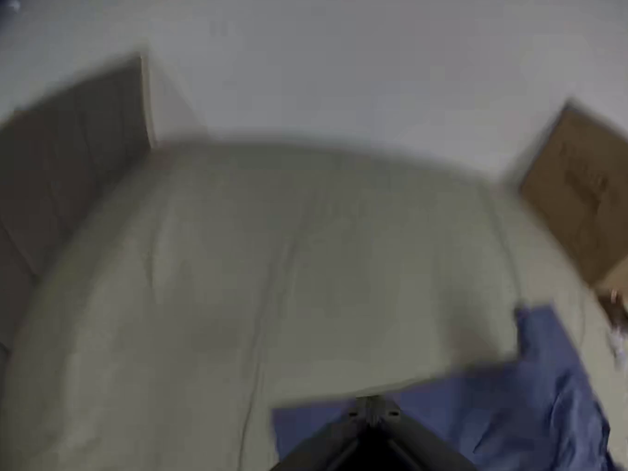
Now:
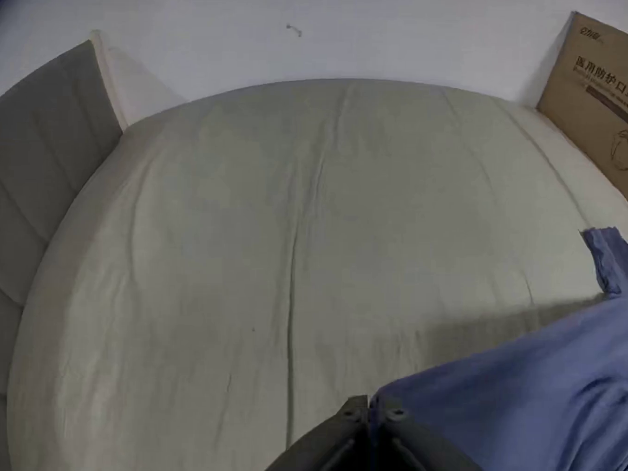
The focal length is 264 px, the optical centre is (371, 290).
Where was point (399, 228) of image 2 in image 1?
[353, 292]
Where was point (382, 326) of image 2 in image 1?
[324, 362]
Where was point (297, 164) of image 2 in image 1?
[289, 224]
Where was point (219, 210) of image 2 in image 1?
[223, 250]
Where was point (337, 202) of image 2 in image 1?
[312, 264]
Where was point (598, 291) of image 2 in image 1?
[514, 357]
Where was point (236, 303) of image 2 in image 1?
[227, 326]
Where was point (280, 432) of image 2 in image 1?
[243, 419]
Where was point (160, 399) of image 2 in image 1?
[161, 383]
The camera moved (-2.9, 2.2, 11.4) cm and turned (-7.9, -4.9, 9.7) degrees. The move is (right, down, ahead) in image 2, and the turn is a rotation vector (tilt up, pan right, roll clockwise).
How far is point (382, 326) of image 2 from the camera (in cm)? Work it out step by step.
In image 1: (324, 362)
Lens distortion: small
Corrected for the turn = (324, 362) rotated by (7.9, 4.9, -9.7) degrees = (357, 328)
Shift in x = 357 - 382 = -25 px
Pixels from centre = 357 - 371 = -14 px
Depth = (focal length * move right - pixels from centre * move ahead) / shift = (264 * (-2.9) - (-14) * 11.4) / (-25) = (-765.6 - (-159.6)) / (-25) = -606 / (-25) = 24.2 cm
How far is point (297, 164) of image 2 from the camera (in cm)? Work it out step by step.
In image 1: (289, 224)
Lens distortion: too large to triangulate
Depth by eye: about 35.9 cm
